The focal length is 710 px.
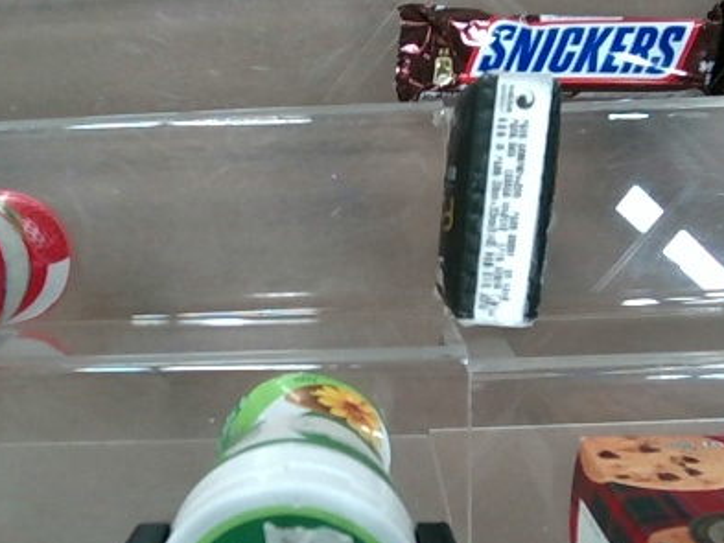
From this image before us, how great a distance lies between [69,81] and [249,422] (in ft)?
0.791

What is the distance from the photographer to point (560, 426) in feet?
0.700

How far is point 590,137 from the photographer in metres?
0.321

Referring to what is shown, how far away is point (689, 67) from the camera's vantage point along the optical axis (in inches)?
11.91

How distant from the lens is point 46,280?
251mm

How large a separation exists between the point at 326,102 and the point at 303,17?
0.041 meters

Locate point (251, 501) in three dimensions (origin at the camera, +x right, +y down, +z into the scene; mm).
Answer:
(-20, 42, 126)

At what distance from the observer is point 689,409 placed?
210mm

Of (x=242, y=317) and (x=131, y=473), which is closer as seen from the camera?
(x=131, y=473)

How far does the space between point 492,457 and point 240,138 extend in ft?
0.506

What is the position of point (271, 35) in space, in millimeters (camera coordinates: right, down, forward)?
(-44, -113, 346)

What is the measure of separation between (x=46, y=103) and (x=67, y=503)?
215 mm

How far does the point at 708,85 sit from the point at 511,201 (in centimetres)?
15.0

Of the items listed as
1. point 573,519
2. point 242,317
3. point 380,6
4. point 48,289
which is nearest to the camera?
point 573,519

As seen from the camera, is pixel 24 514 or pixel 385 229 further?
pixel 385 229

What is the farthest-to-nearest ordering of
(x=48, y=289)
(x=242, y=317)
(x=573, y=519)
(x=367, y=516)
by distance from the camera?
(x=242, y=317), (x=48, y=289), (x=573, y=519), (x=367, y=516)

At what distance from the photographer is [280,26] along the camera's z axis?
346mm

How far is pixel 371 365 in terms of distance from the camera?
0.702 ft

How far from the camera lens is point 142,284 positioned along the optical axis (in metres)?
0.279

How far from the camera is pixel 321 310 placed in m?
0.292

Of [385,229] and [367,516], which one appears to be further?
[385,229]

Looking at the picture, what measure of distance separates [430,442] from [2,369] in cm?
13.2

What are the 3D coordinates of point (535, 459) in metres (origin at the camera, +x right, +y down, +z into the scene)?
(0.053, 0.057, 0.215)
